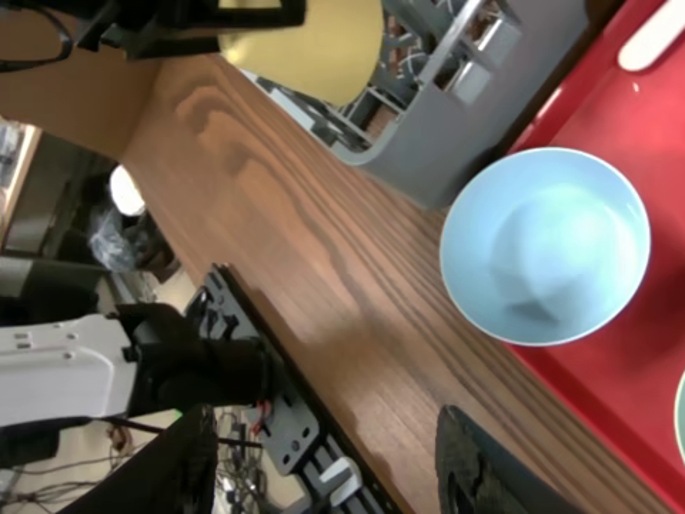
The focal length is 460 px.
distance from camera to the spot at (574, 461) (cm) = 29
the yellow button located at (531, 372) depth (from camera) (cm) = Not found.
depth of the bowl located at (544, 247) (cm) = 32
